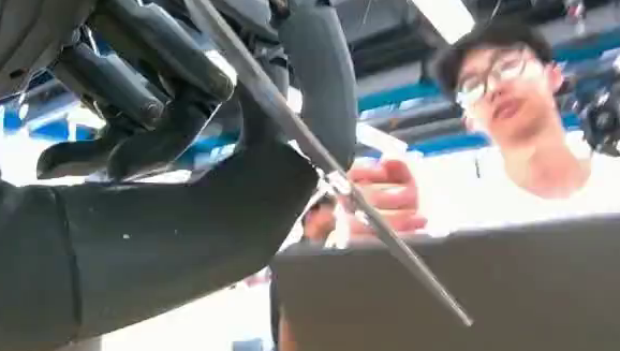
How far away does the spot at pixel (572, 233) sit from the point where this was shot?
Answer:
Approximately 21.5 cm.
Tell me how far into the scene the spot at pixel (488, 238) sits, measured from the camera.
Answer:
Looks like 23.4 cm.
the spot at pixel (516, 244) further than 10 cm from cam
Answer:
yes
Is the spot at pixel (461, 254) in front of the spot at pixel (294, 312), as seen from the camera?
Answer:
yes
How far is it from the spot at pixel (374, 254) over to the spot at pixel (294, 312)?
Answer:
They're about 7.7 cm apart.
